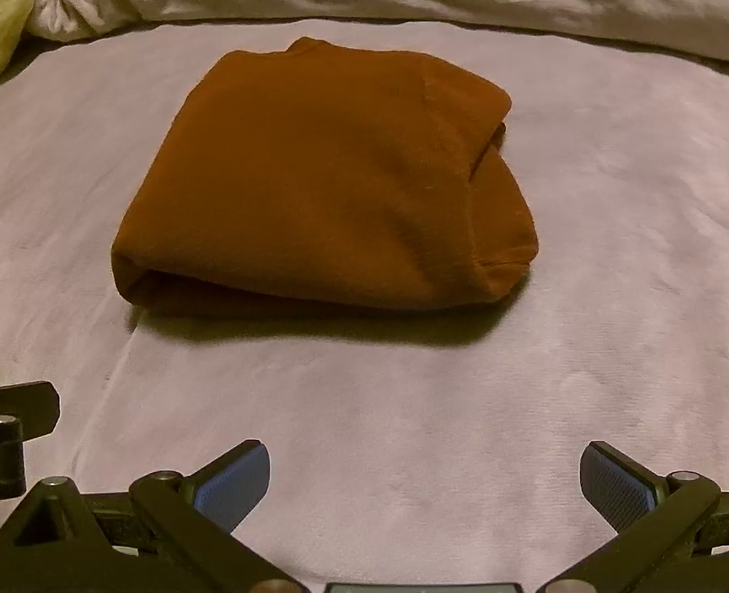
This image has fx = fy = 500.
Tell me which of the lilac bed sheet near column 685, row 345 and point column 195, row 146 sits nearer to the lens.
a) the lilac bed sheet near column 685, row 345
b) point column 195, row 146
a

